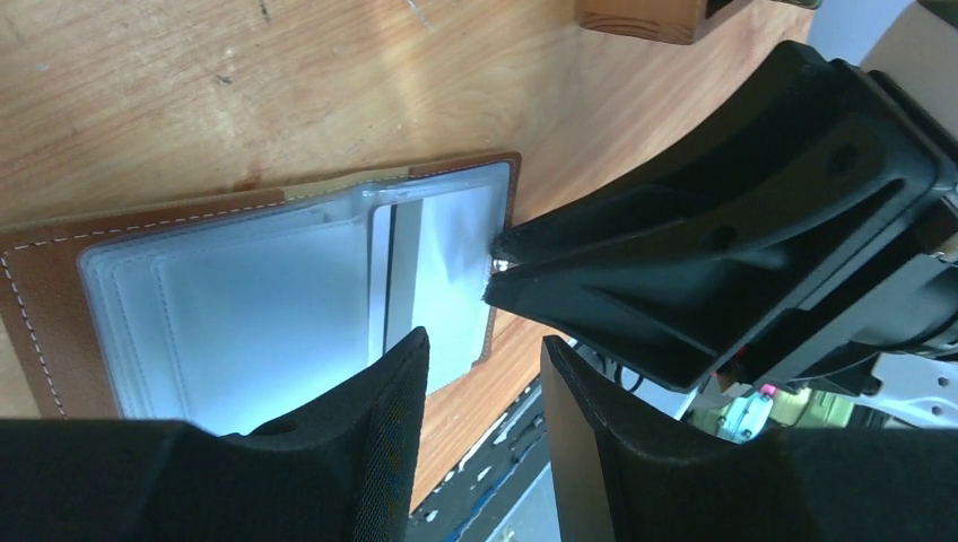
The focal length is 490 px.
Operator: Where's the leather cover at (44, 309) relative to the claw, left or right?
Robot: left
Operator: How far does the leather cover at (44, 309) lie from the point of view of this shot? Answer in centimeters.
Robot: 10.0
